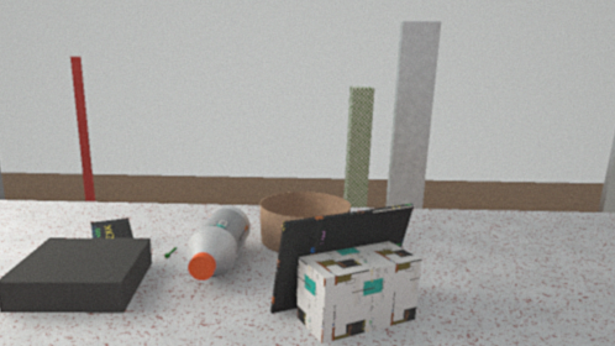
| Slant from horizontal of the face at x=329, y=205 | 88 degrees |
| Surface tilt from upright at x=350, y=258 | 90 degrees |
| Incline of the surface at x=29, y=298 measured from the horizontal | 90 degrees |
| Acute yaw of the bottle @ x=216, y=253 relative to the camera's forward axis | 3 degrees |
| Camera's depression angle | 13 degrees |
